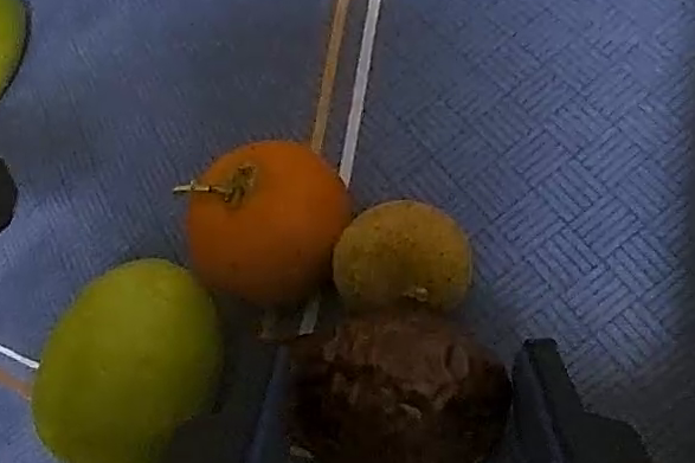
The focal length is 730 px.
**Question:** Asked to hand over the left-hand one of the two as seen in the picture, which would you give, the partly hidden orange at x=270, y=211 or the small yellow fruit at x=401, y=249?
A. the partly hidden orange
B. the small yellow fruit
**Answer:** A

**Question:** To swap the places of the partly hidden orange at x=270, y=211 and the small yellow fruit at x=401, y=249, which way in the image must the partly hidden orange at x=270, y=211 move, right or left?
A. right
B. left
**Answer:** A

